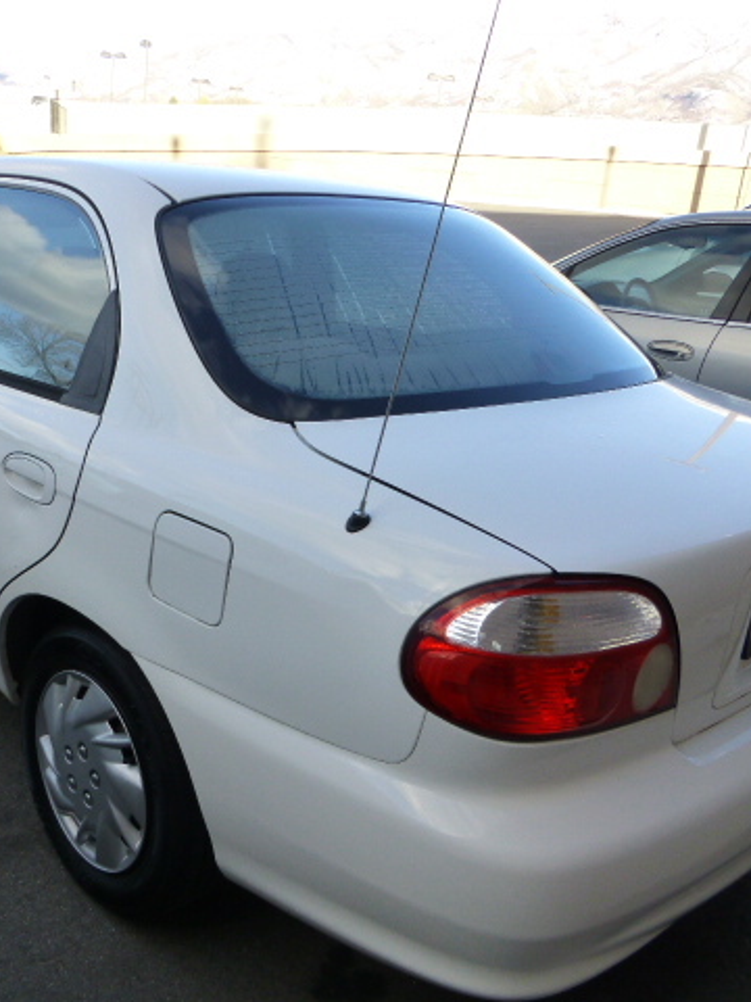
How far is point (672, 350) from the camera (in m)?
3.574
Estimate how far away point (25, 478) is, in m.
1.719
